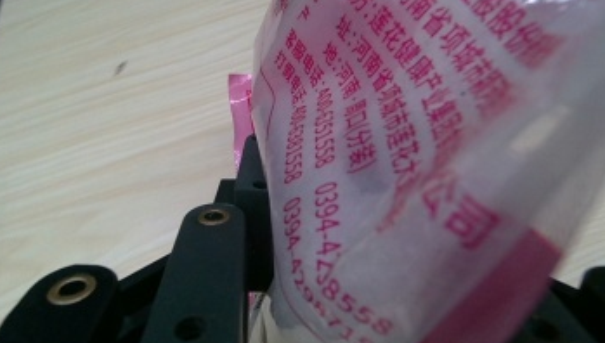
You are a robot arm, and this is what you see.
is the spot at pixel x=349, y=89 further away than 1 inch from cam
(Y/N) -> Y
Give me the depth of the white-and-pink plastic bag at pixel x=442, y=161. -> approx. 2.2 inches
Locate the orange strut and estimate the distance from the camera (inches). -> I can't see the orange strut here.
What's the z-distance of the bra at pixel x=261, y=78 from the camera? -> I can't tell, because I don't see any bra.
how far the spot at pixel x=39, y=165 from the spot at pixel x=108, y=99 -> approx. 2.4 inches
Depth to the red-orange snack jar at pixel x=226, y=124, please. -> I can't find the red-orange snack jar in this picture.
